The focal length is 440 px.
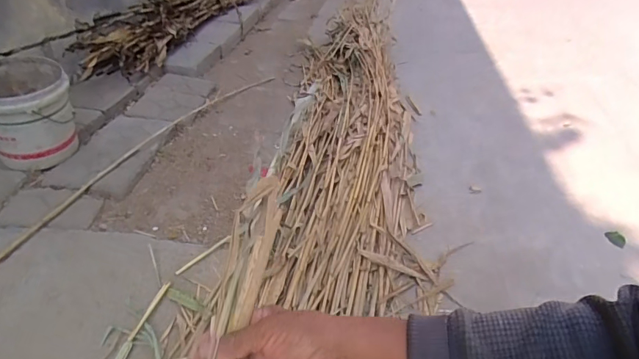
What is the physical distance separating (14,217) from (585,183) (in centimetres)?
171.5

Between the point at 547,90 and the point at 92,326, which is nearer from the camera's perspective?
the point at 92,326

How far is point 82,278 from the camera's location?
1.018 m

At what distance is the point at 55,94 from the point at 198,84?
2.657ft

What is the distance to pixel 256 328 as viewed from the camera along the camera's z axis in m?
0.369

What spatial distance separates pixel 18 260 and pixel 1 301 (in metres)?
0.119

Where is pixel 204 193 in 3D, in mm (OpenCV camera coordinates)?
(-369, 44, 1393)

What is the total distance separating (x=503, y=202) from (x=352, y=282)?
59.7cm

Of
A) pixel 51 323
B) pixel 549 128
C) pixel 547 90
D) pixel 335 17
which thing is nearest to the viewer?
pixel 51 323

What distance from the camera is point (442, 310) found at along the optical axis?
1037 millimetres

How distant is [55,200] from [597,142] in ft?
5.975

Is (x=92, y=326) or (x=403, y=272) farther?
(x=403, y=272)

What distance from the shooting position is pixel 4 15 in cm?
150.6

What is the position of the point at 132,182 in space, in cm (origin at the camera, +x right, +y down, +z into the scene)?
(-59.8, 0.9, 138.5)

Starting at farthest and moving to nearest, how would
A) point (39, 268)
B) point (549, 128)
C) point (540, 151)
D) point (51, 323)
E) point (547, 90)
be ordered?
point (547, 90), point (549, 128), point (540, 151), point (39, 268), point (51, 323)

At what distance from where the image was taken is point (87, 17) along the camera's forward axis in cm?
196.5

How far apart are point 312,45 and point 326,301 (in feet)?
6.056

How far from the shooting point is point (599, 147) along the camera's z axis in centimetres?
158.0

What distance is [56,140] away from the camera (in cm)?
132.1

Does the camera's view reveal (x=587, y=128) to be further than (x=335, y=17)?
No

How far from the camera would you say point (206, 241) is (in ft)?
4.007

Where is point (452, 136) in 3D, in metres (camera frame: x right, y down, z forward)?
(0.525, -0.171, 1.723)

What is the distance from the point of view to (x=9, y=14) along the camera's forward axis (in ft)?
5.007
